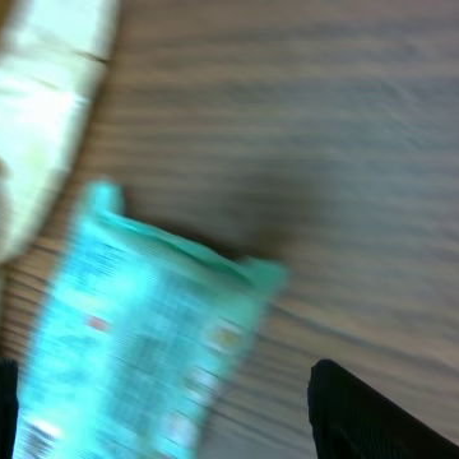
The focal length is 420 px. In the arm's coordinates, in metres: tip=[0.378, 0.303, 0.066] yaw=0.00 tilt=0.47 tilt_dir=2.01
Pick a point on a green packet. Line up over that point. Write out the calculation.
Green packet: pixel (156, 306)
Going straight down, the gripper lands at: (203, 331)
Offset right in the image ≈ -0.016 m
Offset up in the image ≈ 0.007 m
Image right, in the arm's axes = (cos(yaw), sin(yaw)) = (cos(0.00), sin(0.00)) = (1.000, 0.000)
Image up, in the arm's axes = (-sin(yaw), cos(yaw)) = (0.000, 1.000)
Move = offset right * image right + offset up * image up = -0.016 * (1.000, 0.000) + 0.007 * (0.000, 1.000) = (-0.016, 0.007) m
Target = tip + move = (0.378, 0.303) + (-0.016, 0.007) = (0.362, 0.310) m
Length of the move = sqrt((-0.016)^2 + 0.007^2) = 0.017 m
Lined up to begin with (within 0.02 m)? 0.017 < 0.02, so yes
